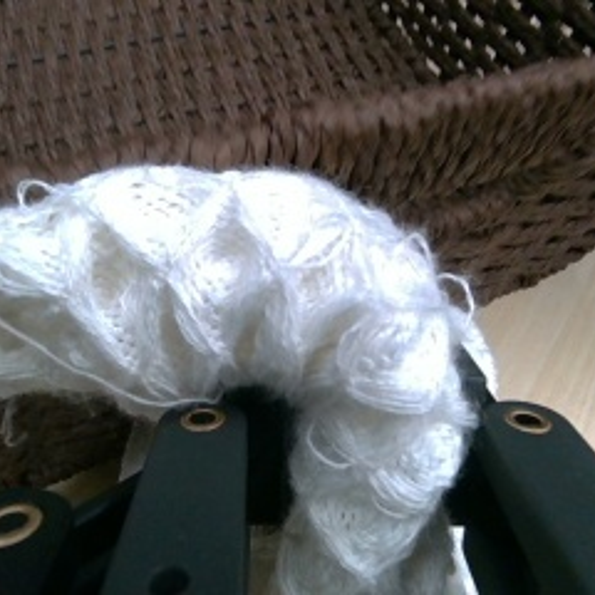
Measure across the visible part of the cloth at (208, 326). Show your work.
Real size: about 6.3 cm
Opposite edges: (8, 204), (454, 477)
Size in pixels = sqrt((454 - 8)^2 + (477 - 204)^2) = 523 px
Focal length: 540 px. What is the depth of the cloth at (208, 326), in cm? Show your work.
Distance from the camera = focal length * real size / size in pixels = 540 * 6.3 / 523 = 6.5 cm
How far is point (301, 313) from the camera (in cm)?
6.5
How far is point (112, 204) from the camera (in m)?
0.060
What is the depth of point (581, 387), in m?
0.203
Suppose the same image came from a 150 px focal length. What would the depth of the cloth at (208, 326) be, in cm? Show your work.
Distance from the camera = focal length * real size / size in pixels = 150 * 6.3 / 523 = 1.8 cm
